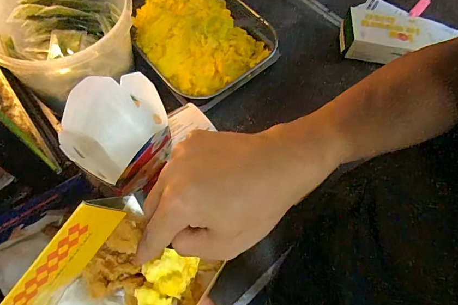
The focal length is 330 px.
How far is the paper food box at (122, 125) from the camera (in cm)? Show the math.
Opposite edges: (126, 74), (126, 194)
Actual size ≈ 16.7 cm
Apparent size = 194 - 74 = 120 px
Depth = focal length × actual size / apparent size = 330 × 16.7 / 120 = 45.9 cm
